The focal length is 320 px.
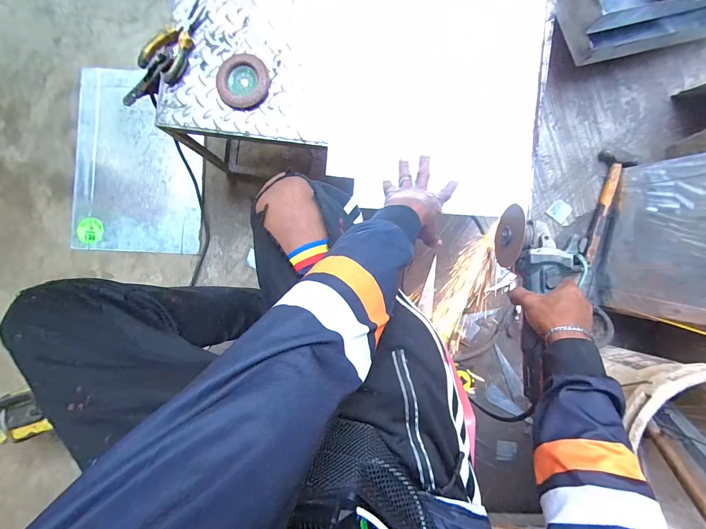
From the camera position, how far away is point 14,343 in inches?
14.71

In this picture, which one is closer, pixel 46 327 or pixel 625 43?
pixel 46 327

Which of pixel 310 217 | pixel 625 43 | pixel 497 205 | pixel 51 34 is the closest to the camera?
pixel 310 217

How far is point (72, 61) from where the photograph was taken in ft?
2.874

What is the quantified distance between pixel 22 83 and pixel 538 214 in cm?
140.2

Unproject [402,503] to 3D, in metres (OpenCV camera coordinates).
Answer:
(0.042, 0.204, 0.272)

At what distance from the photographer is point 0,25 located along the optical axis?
89.9cm

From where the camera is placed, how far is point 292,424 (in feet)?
0.566

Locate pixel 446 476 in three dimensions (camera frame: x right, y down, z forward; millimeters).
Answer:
(91, 208, 311)

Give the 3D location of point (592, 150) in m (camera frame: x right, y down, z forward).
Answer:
(0.623, -0.297, 0.830)

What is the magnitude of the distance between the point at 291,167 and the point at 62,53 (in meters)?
0.720

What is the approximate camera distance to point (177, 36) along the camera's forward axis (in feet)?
1.835

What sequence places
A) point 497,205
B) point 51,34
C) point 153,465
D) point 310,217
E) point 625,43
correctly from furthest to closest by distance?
1. point 51,34
2. point 625,43
3. point 497,205
4. point 310,217
5. point 153,465

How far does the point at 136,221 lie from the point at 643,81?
1.384 m

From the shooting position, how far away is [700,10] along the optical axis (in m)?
0.735

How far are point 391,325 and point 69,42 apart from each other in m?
1.207

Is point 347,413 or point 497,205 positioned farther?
point 497,205

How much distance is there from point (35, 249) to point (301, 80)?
84.7 cm

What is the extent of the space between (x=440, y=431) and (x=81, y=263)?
963 millimetres

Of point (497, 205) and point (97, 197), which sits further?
point (97, 197)

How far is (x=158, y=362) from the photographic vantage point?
41.1cm

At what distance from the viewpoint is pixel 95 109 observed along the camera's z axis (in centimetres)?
86.9

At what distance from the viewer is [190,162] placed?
32.57 inches
